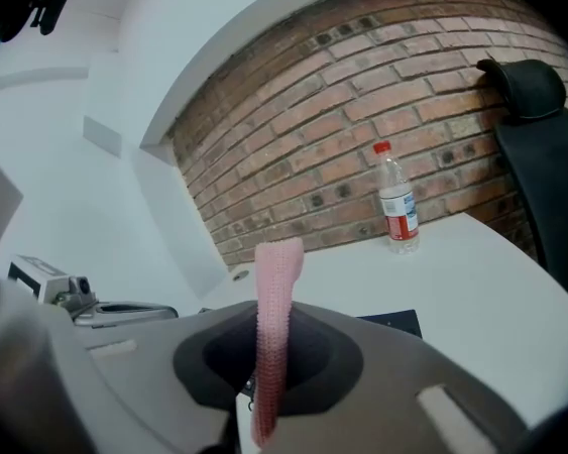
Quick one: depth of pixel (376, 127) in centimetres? ~29.8 centimeters
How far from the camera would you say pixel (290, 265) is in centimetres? ~9.0 centimeters
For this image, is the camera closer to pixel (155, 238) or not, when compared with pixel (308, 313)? No
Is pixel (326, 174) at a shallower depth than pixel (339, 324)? No
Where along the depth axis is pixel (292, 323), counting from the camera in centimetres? ~7.9 centimeters
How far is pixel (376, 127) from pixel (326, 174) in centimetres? ~17.2 centimeters
